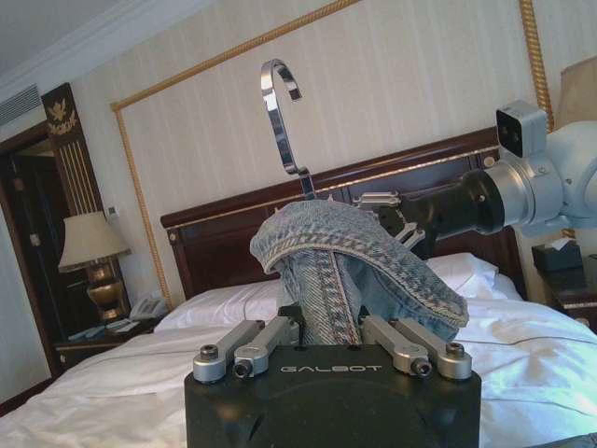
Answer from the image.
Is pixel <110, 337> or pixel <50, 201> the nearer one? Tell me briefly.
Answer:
For pixel <110, 337> versus pixel <50, 201>, closer to the camera is pixel <110, 337>.
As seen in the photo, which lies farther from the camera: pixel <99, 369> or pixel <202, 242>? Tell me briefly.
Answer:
Between pixel <99, 369> and pixel <202, 242>, the greater distance from the camera belongs to pixel <202, 242>.
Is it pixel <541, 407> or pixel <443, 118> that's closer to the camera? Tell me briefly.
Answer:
Of pixel <541, 407> and pixel <443, 118>, nearest the camera position is pixel <541, 407>.
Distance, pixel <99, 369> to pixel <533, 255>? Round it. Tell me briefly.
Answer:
The Euclidean distance from pixel <99, 369> to pixel <533, 255> measures 179 cm.
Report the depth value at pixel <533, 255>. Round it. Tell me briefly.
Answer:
Measured from the camera, pixel <533, 255> is 152 cm away.
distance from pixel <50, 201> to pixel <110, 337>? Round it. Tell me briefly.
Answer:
The actual distance between pixel <50, 201> and pixel <110, 337> is close to 193 cm.
